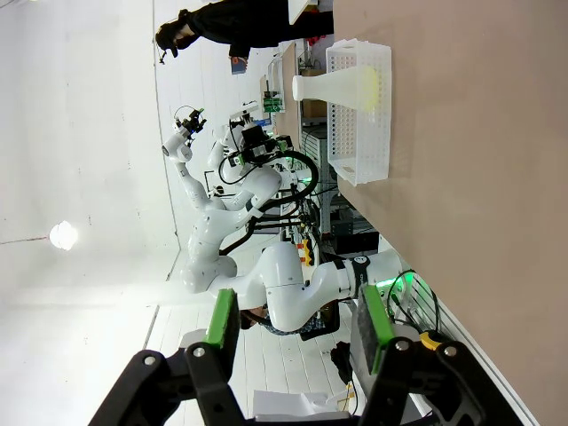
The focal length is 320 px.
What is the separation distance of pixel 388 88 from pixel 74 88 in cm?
519.4

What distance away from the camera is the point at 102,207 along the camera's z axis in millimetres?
4679

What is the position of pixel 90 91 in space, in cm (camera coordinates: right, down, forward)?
(-300.6, -192.8, 403.6)

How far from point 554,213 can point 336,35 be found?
780 millimetres

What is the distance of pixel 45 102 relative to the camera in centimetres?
390.1

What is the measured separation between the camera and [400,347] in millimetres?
97

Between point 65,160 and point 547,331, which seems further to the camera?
point 65,160

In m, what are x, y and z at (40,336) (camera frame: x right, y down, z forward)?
(-3.083, 1.504, 2.969)

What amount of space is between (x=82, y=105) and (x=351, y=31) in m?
4.925

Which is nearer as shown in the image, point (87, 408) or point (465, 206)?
point (465, 206)

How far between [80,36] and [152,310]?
13.955ft

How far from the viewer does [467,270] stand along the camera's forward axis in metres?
0.396

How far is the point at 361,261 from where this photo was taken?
88.3 centimetres

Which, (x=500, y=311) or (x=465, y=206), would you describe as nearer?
(x=500, y=311)

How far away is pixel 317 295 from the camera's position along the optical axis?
2.816 ft

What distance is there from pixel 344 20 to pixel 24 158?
5.745m

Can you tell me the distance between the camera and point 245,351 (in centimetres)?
312.5

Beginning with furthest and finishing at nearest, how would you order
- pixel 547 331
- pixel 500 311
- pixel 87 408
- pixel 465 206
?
1. pixel 87 408
2. pixel 465 206
3. pixel 500 311
4. pixel 547 331

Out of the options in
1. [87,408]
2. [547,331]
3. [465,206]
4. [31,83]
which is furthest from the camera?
[31,83]

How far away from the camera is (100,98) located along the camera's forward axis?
410.3 centimetres

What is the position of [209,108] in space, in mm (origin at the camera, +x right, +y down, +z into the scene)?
(-1118, -1589, 4438)

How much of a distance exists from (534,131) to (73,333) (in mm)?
4345

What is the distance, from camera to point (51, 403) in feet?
7.014
